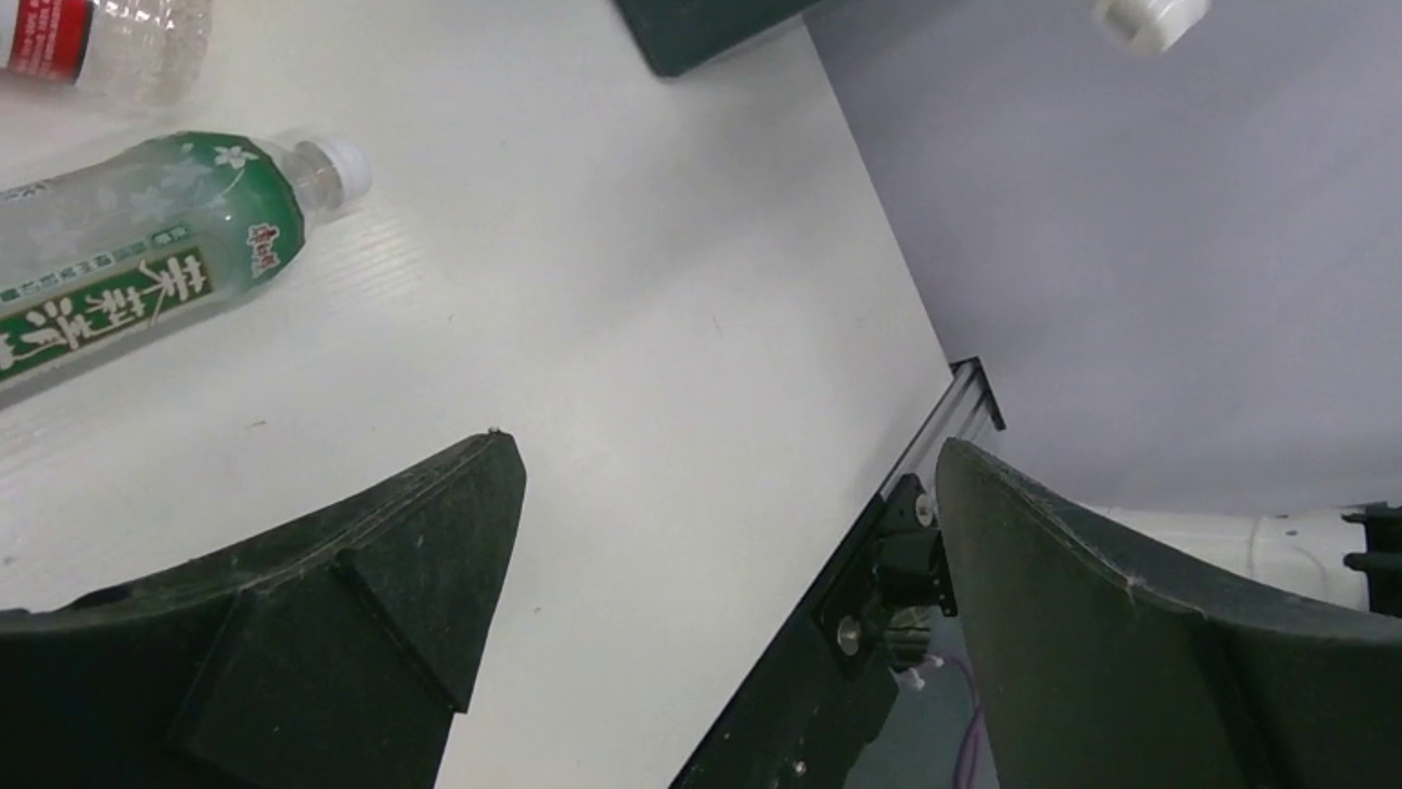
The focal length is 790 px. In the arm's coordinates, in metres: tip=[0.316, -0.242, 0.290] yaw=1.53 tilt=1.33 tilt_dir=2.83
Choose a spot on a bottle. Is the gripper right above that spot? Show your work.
Bottle: at (149, 236)
Where the gripper would land: (249, 540)
Error right in the picture ~ -0.069 m
Error up in the picture ~ 0.093 m
Picture right, in the arm's axes = (cos(yaw), sin(yaw)) = (cos(1.53), sin(1.53)) = (0.041, 0.999)
Picture up, in the arm's axes = (-sin(yaw), cos(yaw)) = (-0.999, 0.041)
Move = error right * picture right + error up * picture up = -0.069 * (0.041, 0.999) + 0.093 * (-0.999, 0.041) = (-0.096, -0.065) m
New position = tip + move = (0.316, -0.242) + (-0.096, -0.065) = (0.220, -0.307) m
Distance to move = sqrt((-0.096)**2 + (-0.065)**2) = 0.116 m
Lined up (within 0.02 m)? 0.116 >= 0.02, so no
